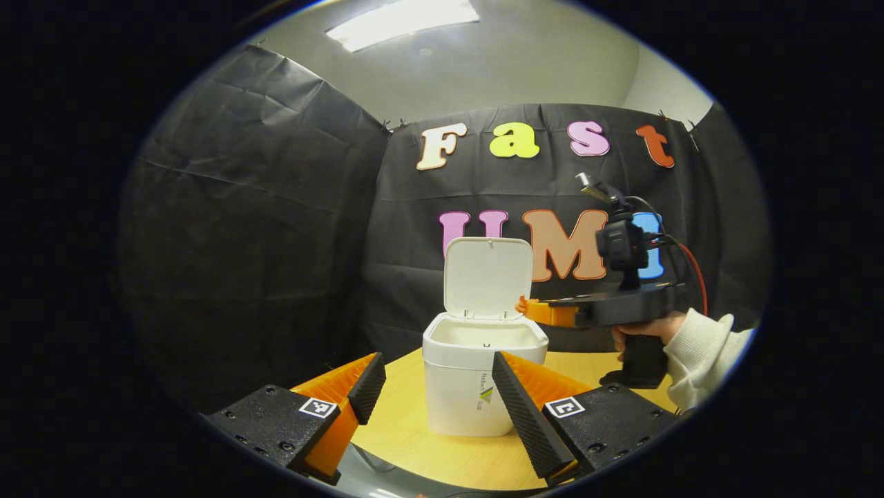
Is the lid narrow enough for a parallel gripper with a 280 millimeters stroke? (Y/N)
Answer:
Y.
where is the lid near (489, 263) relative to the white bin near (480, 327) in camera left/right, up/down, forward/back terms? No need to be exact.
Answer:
14 millimeters right / 154 millimeters up / 3 millimeters back.
